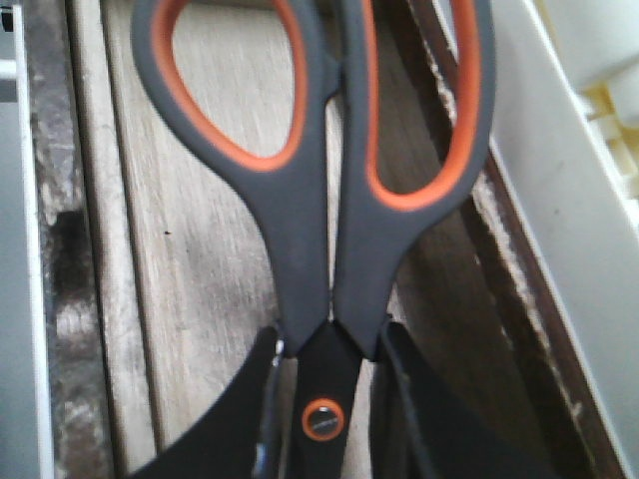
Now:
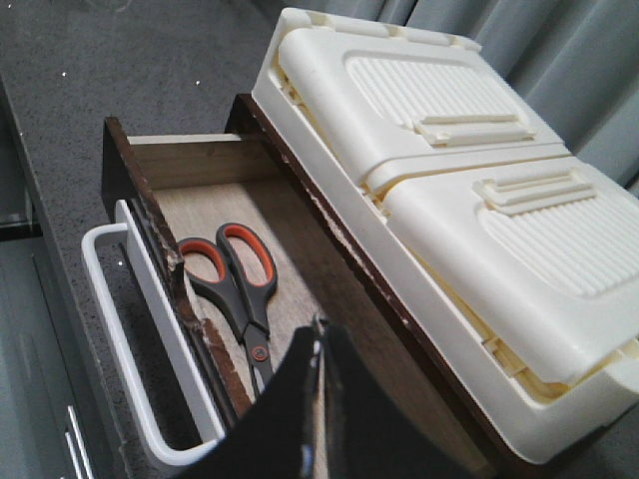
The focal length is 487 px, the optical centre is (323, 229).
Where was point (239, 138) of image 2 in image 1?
out of view
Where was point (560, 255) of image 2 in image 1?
out of view
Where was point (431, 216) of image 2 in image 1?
out of view
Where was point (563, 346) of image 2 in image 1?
out of view
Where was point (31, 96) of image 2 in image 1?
out of view
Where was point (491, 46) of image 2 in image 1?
out of view
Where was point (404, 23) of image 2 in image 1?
out of view
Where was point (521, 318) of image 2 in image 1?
out of view
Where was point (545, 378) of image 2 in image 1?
out of view
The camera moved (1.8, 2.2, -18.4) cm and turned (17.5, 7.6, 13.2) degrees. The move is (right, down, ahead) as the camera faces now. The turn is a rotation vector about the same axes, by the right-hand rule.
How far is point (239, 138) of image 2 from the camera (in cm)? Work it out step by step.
Same point in image 1: out of view, so can't triangulate
Depth by eye ≈ 41.0 cm
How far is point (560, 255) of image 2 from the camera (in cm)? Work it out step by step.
Same point in image 1: out of view, so can't triangulate
Depth by eye ≈ 28.1 cm
